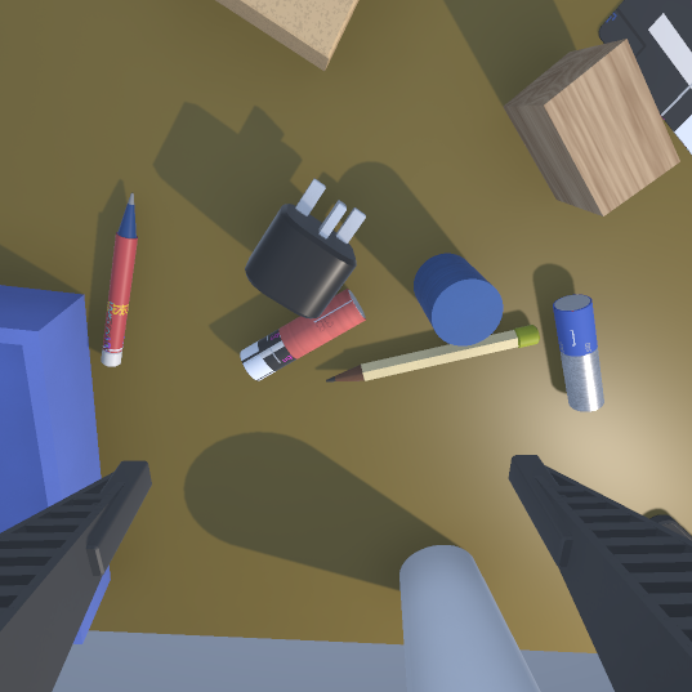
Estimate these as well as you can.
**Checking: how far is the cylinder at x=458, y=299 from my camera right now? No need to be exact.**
21 cm.

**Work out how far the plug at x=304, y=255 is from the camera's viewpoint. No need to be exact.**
19 cm.

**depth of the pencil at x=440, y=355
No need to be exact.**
25 cm.

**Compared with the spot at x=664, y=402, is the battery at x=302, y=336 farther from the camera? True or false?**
False.

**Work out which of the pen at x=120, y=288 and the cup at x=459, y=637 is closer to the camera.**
The pen.

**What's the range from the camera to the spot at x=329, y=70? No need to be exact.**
20 cm.

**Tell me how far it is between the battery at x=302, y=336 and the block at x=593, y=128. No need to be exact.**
15 cm.

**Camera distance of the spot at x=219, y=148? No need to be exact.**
21 cm.

